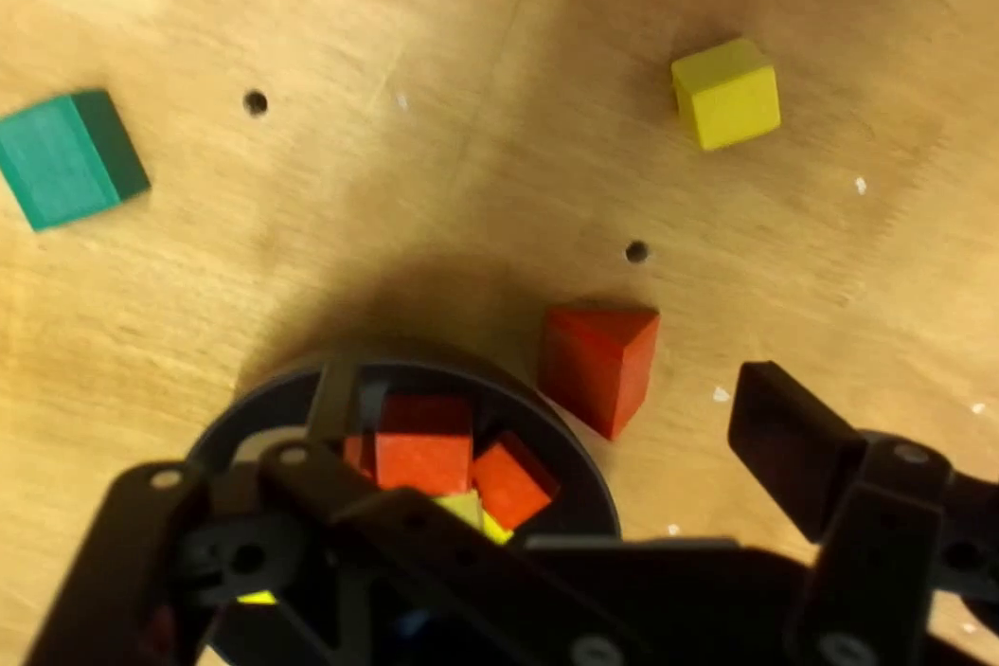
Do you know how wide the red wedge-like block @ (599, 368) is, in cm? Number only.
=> 4.4
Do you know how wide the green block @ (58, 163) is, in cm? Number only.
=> 4.5
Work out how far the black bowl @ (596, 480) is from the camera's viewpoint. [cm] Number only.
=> 25.9
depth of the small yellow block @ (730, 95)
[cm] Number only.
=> 23.6
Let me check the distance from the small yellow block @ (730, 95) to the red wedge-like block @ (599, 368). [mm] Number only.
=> 104
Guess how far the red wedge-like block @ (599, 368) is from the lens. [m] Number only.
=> 0.260
